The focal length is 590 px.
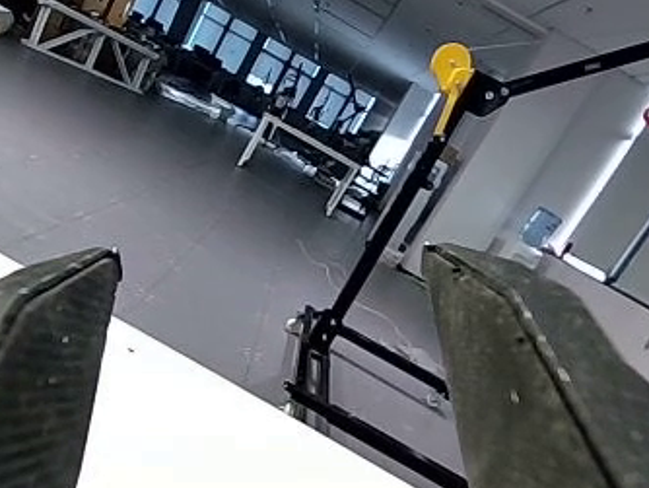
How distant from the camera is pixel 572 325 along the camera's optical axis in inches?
2.83

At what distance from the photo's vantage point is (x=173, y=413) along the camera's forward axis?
365mm

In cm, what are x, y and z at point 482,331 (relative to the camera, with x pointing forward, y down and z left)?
(8.1, 1.1, -2.0)

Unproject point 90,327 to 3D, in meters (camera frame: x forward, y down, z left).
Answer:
(0.087, 0.013, 0.036)

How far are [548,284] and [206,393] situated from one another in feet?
1.183

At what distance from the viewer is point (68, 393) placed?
0.078m

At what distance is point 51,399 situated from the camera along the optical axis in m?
0.073

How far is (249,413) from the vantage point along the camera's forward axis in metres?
0.417

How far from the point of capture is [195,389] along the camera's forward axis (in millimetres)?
403

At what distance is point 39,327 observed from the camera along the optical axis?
6.9cm

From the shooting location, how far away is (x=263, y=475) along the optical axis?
35.9 cm

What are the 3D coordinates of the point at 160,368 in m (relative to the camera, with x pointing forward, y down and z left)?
(0.405, 0.088, 0.115)

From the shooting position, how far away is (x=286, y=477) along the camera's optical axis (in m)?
0.373
